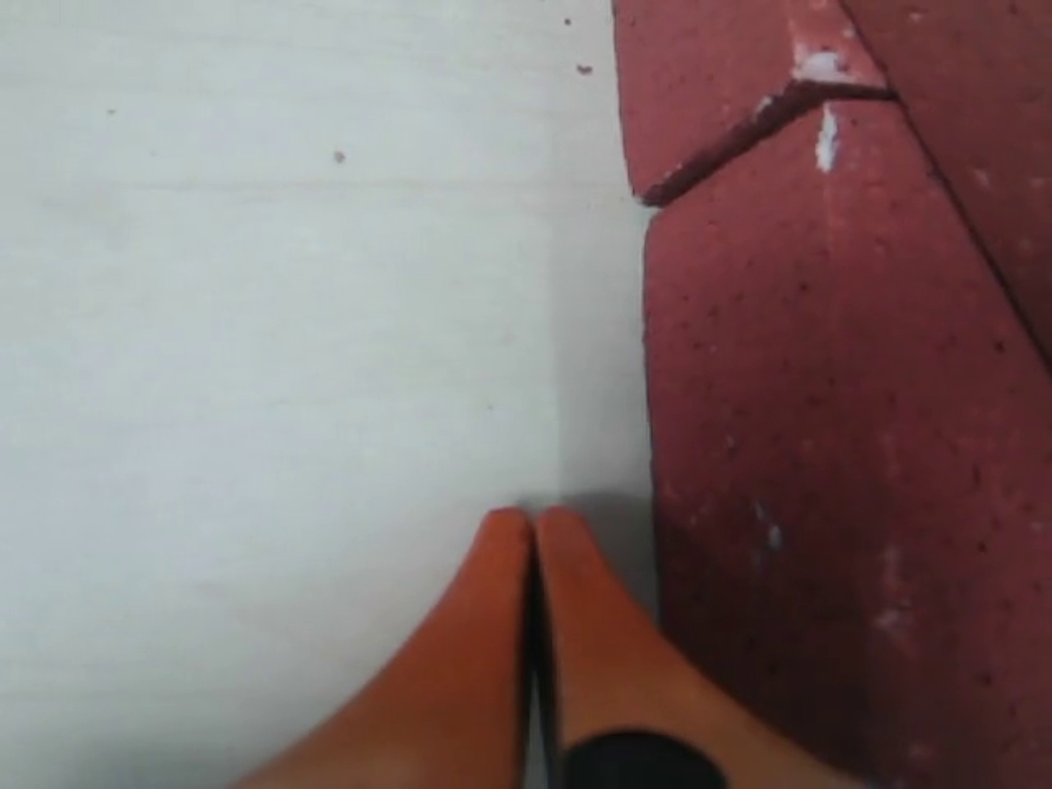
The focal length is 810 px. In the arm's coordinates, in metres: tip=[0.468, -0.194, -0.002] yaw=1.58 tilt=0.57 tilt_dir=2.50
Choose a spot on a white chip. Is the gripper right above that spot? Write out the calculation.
White chip: at (827, 138)
Where the gripper would land: (509, 562)
Offset right in the picture: about 0.025 m
Offset up in the picture: about 0.058 m
Picture right, in the arm's axes = (cos(yaw), sin(yaw)) = (cos(1.58), sin(1.58)) = (-0.009, 1.000)
Picture up, in the arm's axes = (-sin(yaw), cos(yaw)) = (-1.000, -0.009)
Move = offset right * picture right + offset up * picture up = 0.025 * (-0.009, 1.000) + 0.058 * (-1.000, -0.009) = (-0.058, 0.024) m
Goal = tip + move = (0.468, -0.194) + (-0.058, 0.024) = (0.410, -0.170) m
Length of the move = sqrt((-0.058)^2 + 0.024^2) = 0.063 m
Lined up (within 0.02 m)? 0.063 >= 0.02, so no
